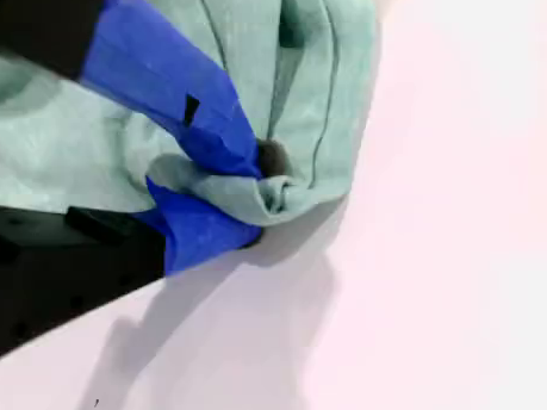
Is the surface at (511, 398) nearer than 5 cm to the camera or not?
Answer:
No.
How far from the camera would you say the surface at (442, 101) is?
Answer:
14.9 cm.
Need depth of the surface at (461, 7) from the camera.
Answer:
15.4 cm.
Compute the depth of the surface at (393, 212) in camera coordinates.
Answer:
14.6 cm.
